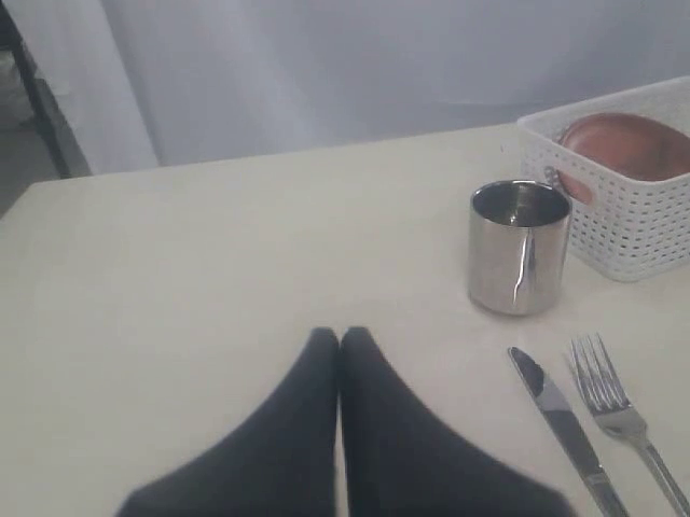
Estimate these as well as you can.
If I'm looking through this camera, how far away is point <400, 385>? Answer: 90 mm
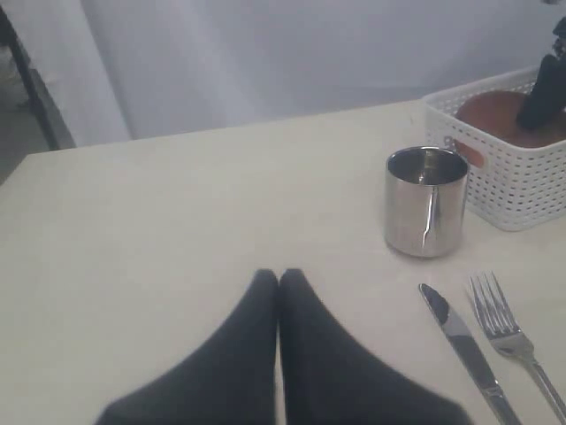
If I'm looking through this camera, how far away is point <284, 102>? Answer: 951 mm
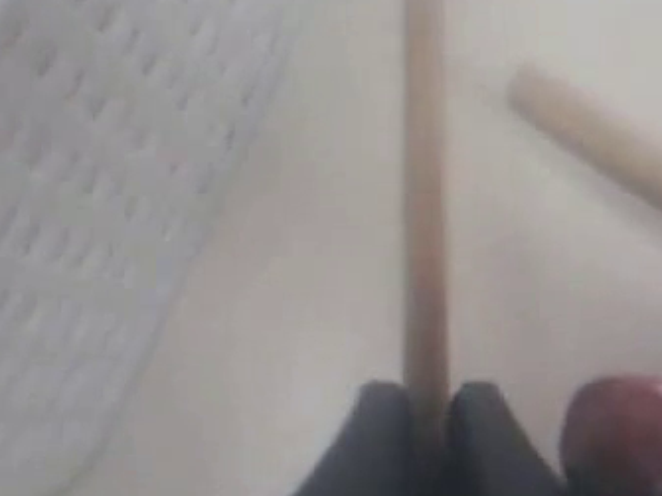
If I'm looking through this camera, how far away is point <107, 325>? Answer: 163 mm
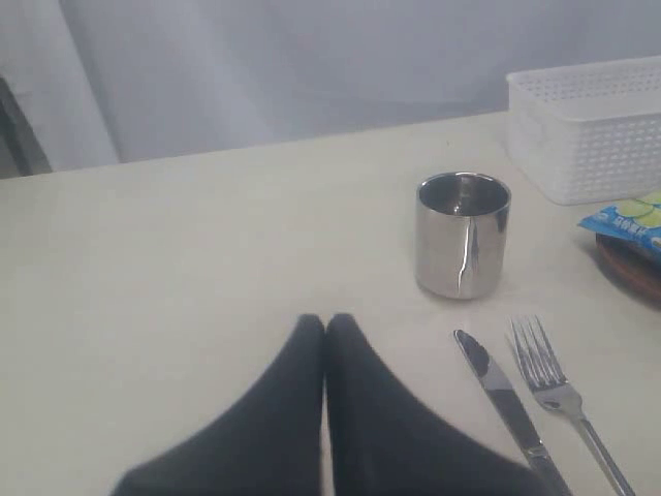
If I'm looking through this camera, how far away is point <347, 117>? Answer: 972 mm
